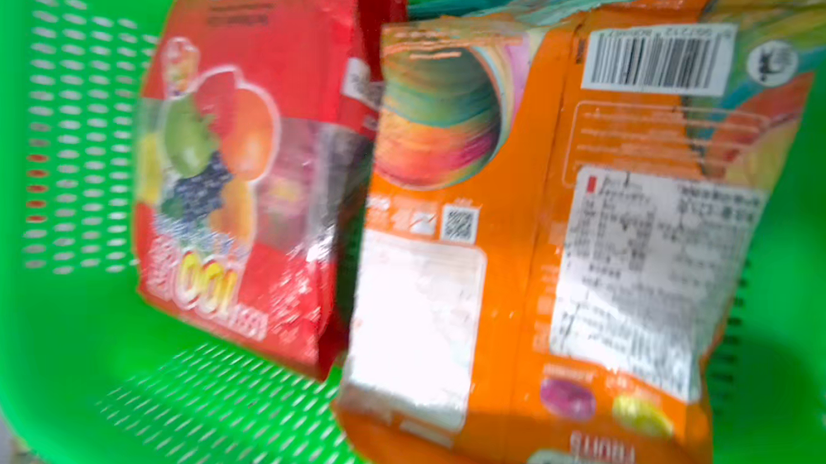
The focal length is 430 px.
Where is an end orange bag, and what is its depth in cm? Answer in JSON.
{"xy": [588, 121], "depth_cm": 12.8}
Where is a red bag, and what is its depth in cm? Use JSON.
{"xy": [260, 105], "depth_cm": 17.2}
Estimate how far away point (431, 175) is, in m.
0.146
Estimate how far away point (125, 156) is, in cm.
24.2
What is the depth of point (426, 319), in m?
0.153
